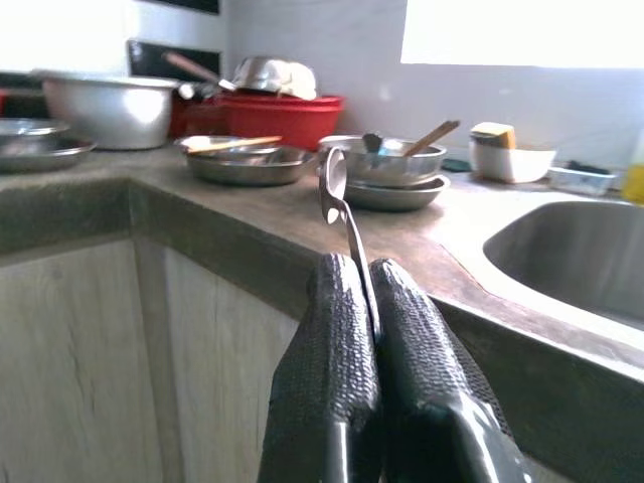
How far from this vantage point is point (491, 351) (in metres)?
0.25

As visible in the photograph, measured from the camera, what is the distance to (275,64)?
798 mm

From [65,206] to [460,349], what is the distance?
551 millimetres

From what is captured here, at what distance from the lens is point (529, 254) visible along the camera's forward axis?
1.758ft

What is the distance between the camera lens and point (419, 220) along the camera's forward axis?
0.43 metres

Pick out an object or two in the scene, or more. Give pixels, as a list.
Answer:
- spoon (338, 201)

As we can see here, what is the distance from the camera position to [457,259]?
1.098 ft

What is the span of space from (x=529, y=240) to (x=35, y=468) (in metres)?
0.73

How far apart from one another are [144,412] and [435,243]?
0.57 metres

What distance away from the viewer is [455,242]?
14.78 inches

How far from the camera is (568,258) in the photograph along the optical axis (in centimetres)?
59.0

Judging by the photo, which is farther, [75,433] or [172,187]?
[75,433]

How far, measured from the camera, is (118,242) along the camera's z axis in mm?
561

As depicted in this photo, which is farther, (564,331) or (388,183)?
(388,183)

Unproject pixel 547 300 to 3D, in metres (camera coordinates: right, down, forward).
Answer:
(0.153, 0.044, 0.275)

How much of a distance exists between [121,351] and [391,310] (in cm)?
63.9

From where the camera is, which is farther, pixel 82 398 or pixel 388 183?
pixel 82 398

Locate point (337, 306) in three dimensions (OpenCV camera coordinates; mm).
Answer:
(3, 12, 70)
